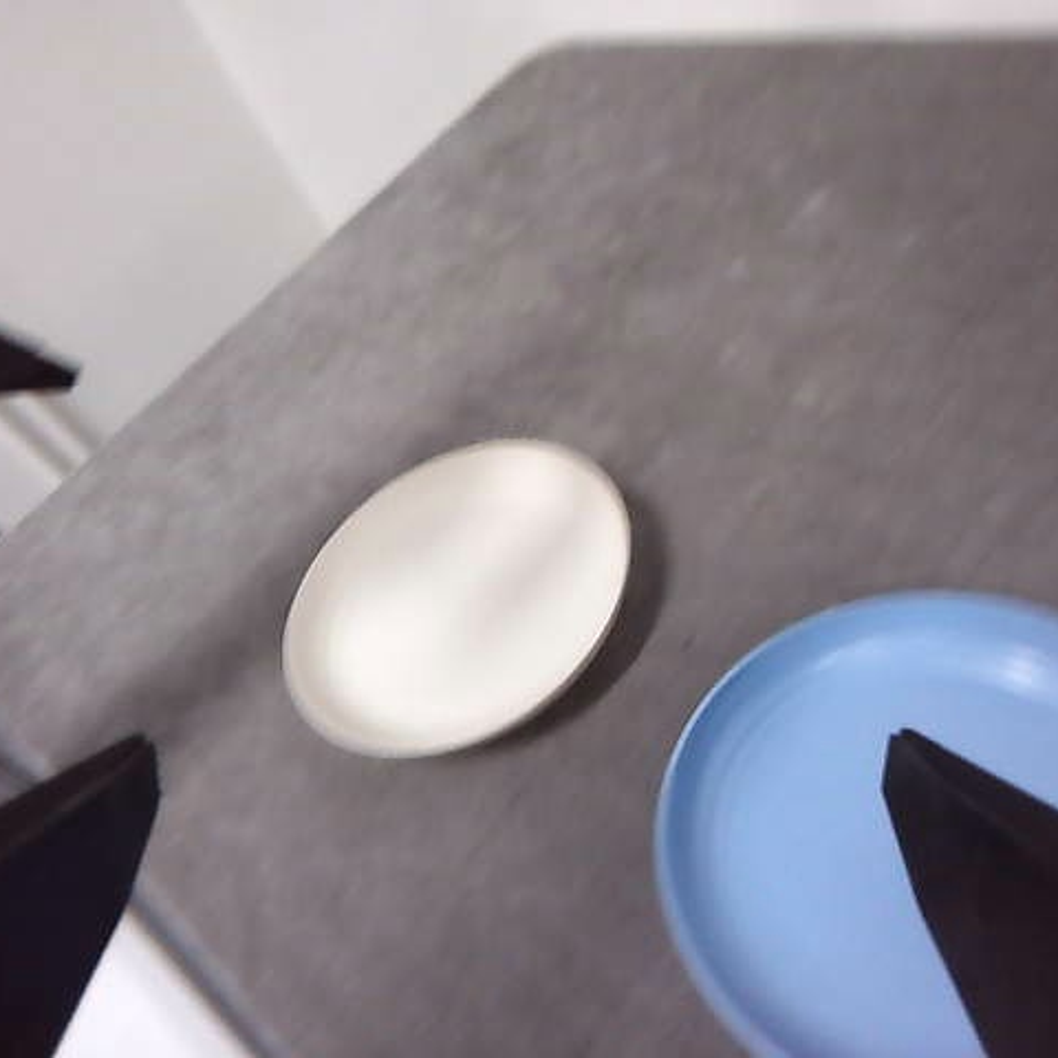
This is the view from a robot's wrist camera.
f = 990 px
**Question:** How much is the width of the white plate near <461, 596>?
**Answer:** 0.200 metres

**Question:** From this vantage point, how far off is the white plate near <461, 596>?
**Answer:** 0.549 metres

